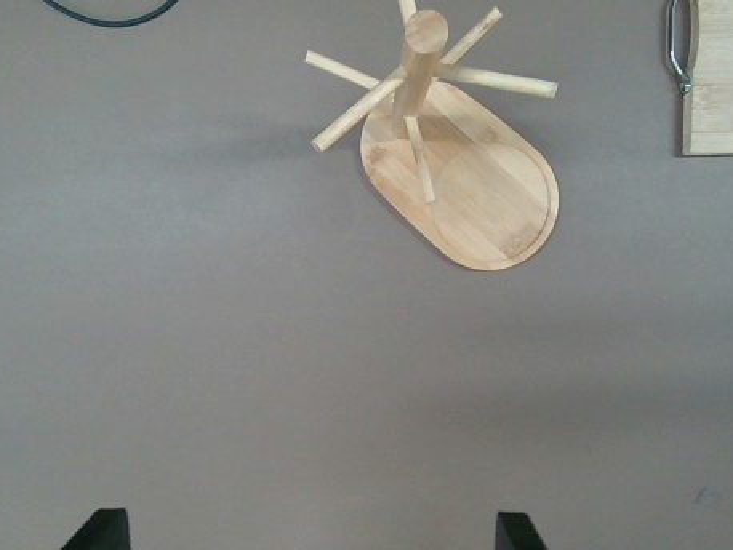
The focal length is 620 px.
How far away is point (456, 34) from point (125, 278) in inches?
16.62

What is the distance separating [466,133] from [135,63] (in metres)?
0.344

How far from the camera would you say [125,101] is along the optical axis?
2.100 feet

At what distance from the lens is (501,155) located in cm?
63.1

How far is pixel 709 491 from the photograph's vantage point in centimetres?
65.6

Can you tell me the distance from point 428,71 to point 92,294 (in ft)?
1.447

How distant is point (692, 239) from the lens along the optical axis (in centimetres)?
64.4

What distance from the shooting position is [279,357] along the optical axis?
651 mm

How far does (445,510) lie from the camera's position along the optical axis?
25.89 inches

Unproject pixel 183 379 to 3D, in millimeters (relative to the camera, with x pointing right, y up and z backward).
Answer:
(-196, -112, -652)

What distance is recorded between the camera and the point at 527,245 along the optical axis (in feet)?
2.084

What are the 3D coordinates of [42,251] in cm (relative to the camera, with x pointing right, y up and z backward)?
(-34.3, 2.4, -64.6)

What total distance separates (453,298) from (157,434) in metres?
0.349

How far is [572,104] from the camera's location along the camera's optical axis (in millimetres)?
639

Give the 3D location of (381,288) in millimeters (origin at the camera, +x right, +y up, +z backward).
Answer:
(15, -15, -648)

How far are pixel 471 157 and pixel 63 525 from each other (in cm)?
59.2

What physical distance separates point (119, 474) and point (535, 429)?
452 millimetres

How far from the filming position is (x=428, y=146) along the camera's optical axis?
631 mm
